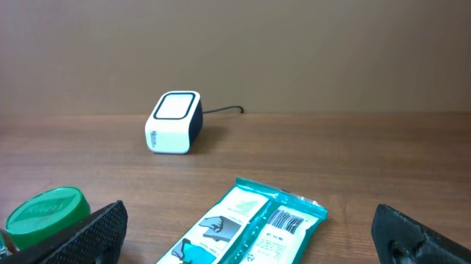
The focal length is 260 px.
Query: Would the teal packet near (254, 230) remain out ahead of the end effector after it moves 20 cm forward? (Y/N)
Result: N
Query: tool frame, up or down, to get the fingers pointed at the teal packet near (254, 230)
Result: down
